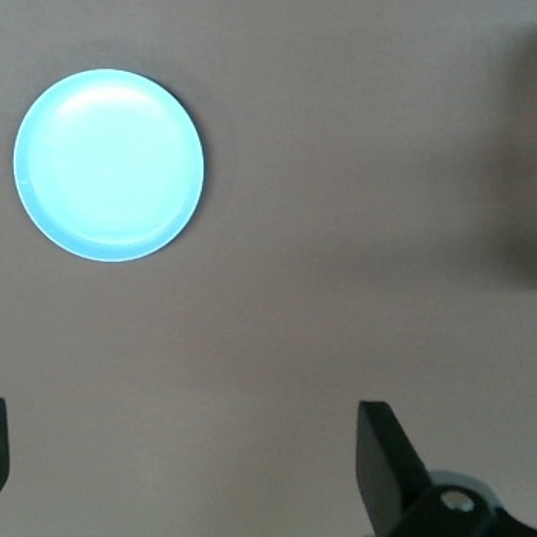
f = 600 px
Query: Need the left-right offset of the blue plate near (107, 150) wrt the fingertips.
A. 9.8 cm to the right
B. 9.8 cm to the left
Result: B.
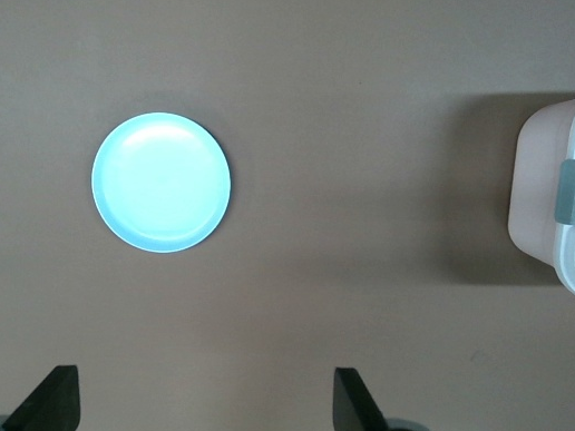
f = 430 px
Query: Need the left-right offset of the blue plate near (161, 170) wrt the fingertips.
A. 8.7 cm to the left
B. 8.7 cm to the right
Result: A.
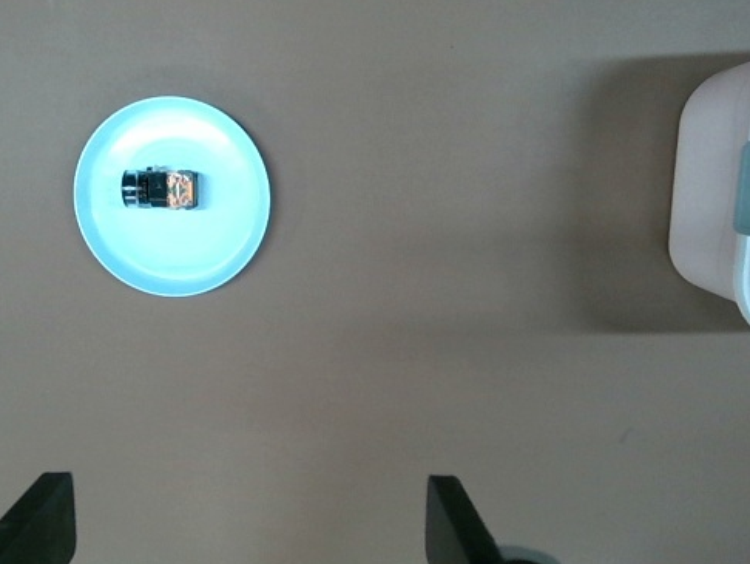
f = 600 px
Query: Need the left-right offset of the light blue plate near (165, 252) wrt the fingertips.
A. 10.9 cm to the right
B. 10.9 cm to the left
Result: B.
